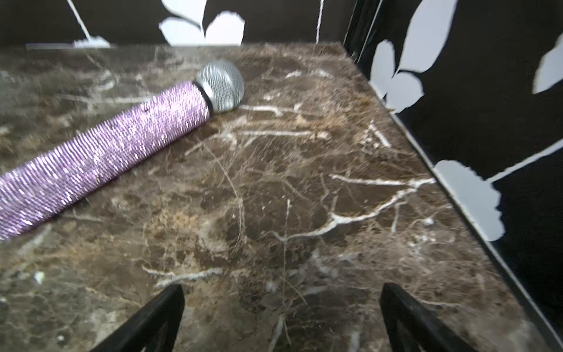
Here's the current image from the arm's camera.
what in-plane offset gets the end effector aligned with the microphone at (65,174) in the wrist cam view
left: 16.6 centimetres / up: 2.4 centimetres

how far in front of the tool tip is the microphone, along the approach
roughly 7.5 centimetres

